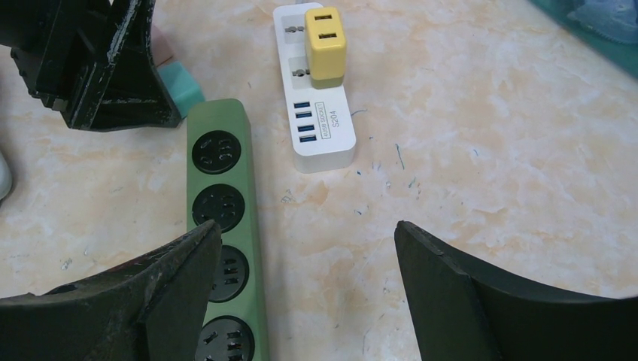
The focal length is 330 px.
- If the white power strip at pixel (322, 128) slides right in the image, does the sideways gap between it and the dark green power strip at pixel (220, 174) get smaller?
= no
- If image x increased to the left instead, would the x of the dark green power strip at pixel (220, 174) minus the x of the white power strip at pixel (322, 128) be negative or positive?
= positive
